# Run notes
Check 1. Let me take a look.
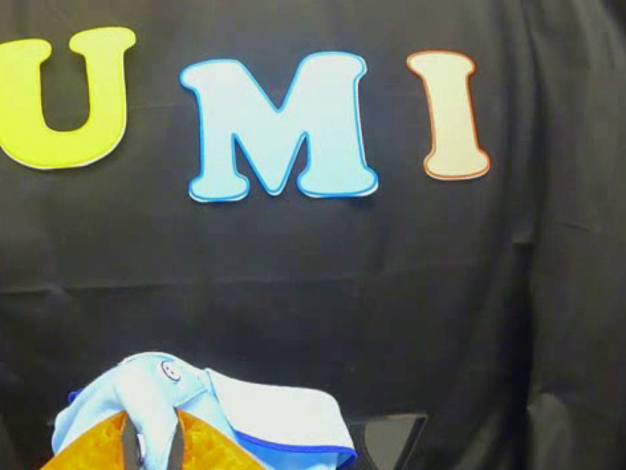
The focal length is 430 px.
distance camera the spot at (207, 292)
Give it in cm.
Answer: 80.0 centimetres.
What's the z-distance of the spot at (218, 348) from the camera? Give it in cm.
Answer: 82.5 centimetres.
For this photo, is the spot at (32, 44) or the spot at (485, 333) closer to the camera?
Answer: The spot at (32, 44).
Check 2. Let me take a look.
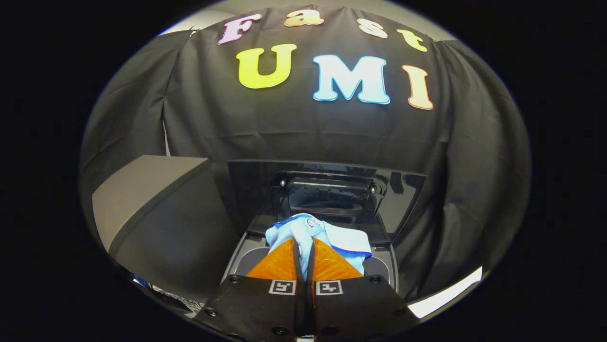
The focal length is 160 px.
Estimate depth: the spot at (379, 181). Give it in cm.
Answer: 22.2 centimetres.
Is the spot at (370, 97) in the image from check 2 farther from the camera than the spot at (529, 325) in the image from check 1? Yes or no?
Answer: No.
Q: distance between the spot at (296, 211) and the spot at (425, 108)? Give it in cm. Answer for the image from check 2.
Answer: 80.3 centimetres.
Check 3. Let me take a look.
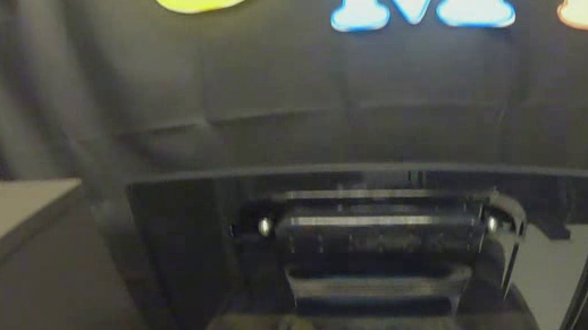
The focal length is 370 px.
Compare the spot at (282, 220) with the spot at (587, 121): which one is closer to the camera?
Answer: The spot at (282, 220).
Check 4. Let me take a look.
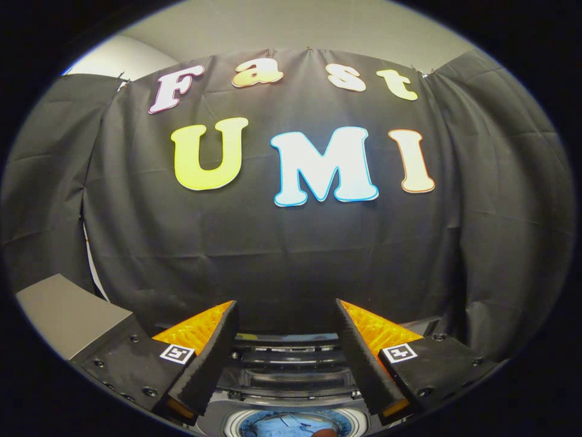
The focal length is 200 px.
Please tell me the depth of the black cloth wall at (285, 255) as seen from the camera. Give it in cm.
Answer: 65.5 centimetres.
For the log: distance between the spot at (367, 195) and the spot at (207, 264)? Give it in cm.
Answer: 62.8 centimetres.
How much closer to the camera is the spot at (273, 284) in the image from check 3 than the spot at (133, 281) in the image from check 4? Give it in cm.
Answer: 34.7 centimetres.
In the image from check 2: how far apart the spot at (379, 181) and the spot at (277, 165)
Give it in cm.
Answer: 16.1 centimetres.
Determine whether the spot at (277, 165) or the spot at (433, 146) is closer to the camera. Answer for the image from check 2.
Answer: The spot at (277, 165).
